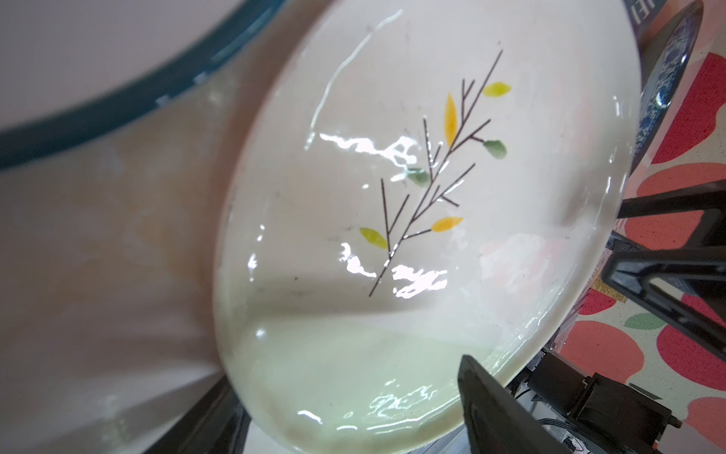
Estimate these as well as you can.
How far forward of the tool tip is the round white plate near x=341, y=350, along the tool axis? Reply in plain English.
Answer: 7 millimetres ahead.
